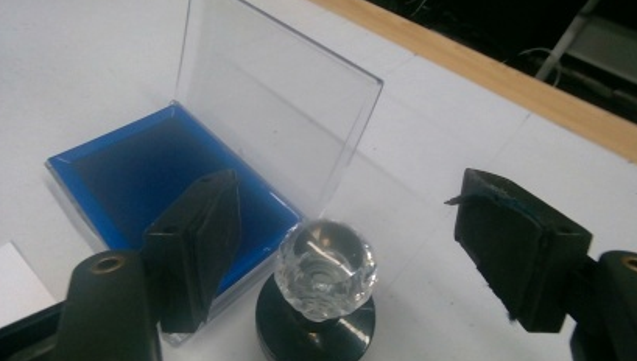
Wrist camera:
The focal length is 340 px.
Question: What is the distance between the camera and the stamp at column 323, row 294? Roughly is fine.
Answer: 105mm.

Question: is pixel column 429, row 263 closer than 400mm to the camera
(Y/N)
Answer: Y.

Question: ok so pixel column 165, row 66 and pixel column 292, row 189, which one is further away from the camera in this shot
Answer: Pixel column 165, row 66.

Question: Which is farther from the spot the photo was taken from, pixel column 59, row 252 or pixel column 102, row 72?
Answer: Pixel column 102, row 72.

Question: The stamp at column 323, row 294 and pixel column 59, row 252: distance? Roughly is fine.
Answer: 155mm.

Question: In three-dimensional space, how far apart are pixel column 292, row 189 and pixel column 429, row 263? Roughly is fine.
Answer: 94mm.

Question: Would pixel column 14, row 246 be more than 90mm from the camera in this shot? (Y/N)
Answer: Y.

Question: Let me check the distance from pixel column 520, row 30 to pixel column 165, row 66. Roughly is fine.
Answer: 1642mm.

